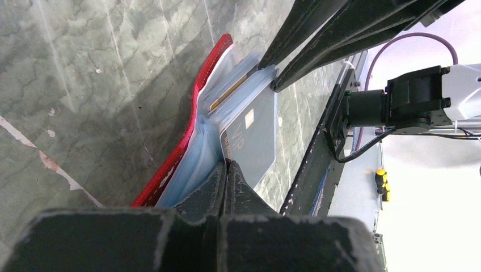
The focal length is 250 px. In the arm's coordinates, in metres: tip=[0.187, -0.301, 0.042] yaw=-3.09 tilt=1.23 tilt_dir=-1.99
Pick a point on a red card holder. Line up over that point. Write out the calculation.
Red card holder: at (180, 152)
Where the gripper would land: (194, 165)
Gap right in the image: about -0.034 m
Gap up in the image: about 0.007 m
Image right, in the arm's axes = (cos(yaw), sin(yaw)) = (cos(-3.09), sin(-3.09)) = (-0.999, -0.052)
Image up, in the arm's axes = (-sin(yaw), cos(yaw)) = (0.052, -0.999)
Move = gap right * image right + gap up * image up = -0.034 * (-0.999, -0.052) + 0.007 * (0.052, -0.999) = (0.034, -0.005) m
Target = tip + move = (0.187, -0.301) + (0.034, -0.005) = (0.221, -0.306) m
Length of the move = sqrt(0.034^2 + (-0.005)^2) = 0.034 m
Lined up before the move (within 0.02 m)? 0.034 >= 0.02, so no
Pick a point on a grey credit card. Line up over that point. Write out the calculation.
Grey credit card: at (252, 141)
Where the gripper would land: (194, 165)
Gap right in the image: about 0.019 m
Gap up in the image: about 0.016 m
Image right, in the arm's axes = (cos(yaw), sin(yaw)) = (cos(-3.09), sin(-3.09)) = (-0.999, -0.052)
Image up, in the arm's axes = (-sin(yaw), cos(yaw)) = (0.052, -0.999)
Move = gap right * image right + gap up * image up = 0.019 * (-0.999, -0.052) + 0.016 * (0.052, -0.999) = (-0.018, -0.017) m
Target = tip + move = (0.187, -0.301) + (-0.018, -0.017) = (0.169, -0.318) m
Length of the move = sqrt((-0.018)^2 + (-0.017)^2) = 0.025 m
Lined up before the move (within 0.02 m)? 0.025 >= 0.02, so no
